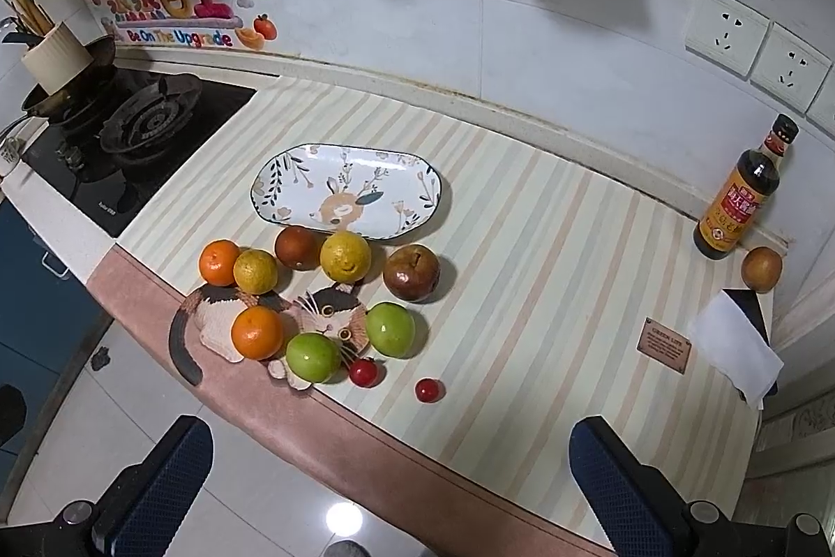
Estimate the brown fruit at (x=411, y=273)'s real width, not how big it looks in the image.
6.3 cm.

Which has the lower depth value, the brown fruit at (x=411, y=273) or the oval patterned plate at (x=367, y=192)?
The brown fruit.

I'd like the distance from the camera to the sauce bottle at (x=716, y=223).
45.4 cm.

